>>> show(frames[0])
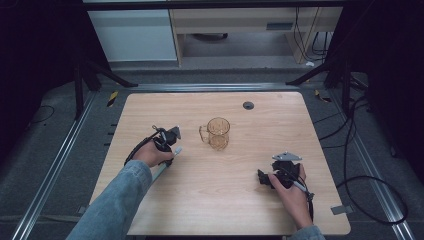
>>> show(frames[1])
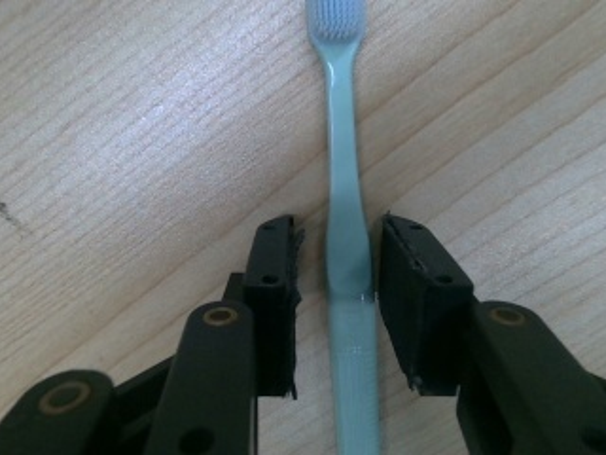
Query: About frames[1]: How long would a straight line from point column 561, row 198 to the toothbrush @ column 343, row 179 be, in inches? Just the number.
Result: 2.2
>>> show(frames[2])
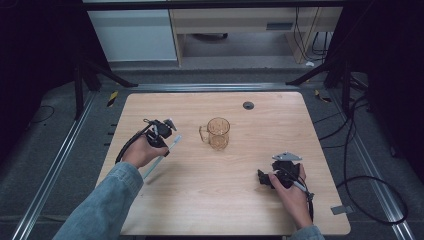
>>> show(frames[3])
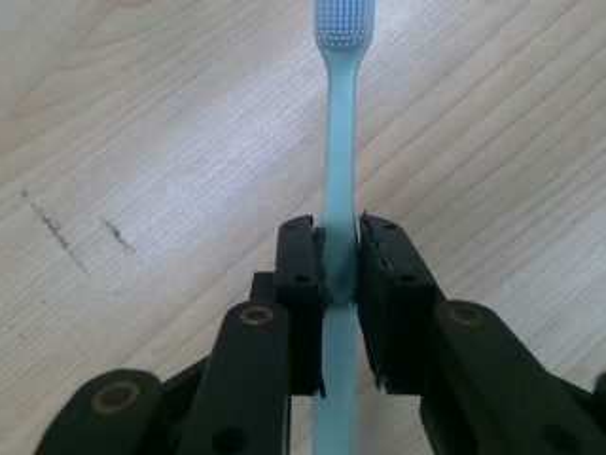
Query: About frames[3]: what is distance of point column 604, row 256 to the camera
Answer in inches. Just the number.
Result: 6.4
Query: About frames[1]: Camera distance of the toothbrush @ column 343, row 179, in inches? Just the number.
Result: 4.0
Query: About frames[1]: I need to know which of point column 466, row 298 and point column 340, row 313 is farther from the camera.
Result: point column 340, row 313
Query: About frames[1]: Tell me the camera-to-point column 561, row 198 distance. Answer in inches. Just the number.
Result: 4.1
